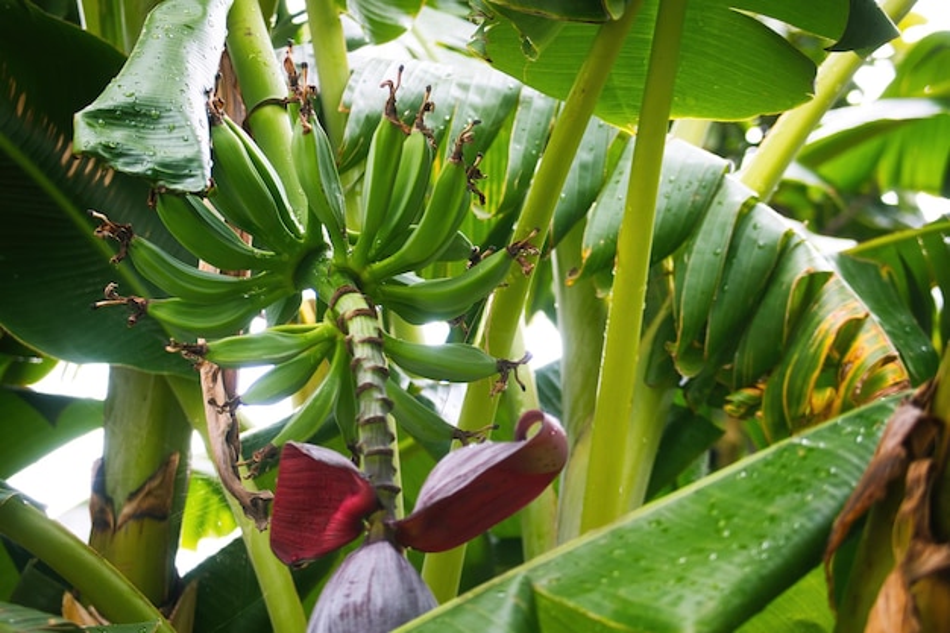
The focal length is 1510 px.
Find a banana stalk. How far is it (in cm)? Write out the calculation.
Location: (368, 387)
Endpoints: (343, 275), (392, 518)
Apparent size = √((392 - 343)² + (518 - 275)²) = 248 px
Real size ≈ 16.5 cm
Depth = focal length × real size / apparent size = 1510 × 16.5 / 248 = 100.5 cm
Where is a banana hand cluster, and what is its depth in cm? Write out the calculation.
Location: (334, 267)
Endpoints: (157, 195), (516, 377)
Apparent size = √((516 - 157)² + (377 - 195)²) = 402 px
Real size ≈ 31.3 cm
Depth = focal length × real size / apparent size = 1510 × 31.3 / 402 = 117.6 cm
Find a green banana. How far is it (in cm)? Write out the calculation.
Location: (380, 175)
Endpoints: (360, 267), (401, 67)
Apparent size = √((401 - 360)² + (267 - 67)²) = 204 px
Real size ≈ 16.0 cm
Depth = focal length × real size / apparent size = 1510 × 16.0 / 204 = 118.4 cm
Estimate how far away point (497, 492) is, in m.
0.937
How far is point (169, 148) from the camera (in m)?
1.010
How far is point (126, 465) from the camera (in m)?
1.486
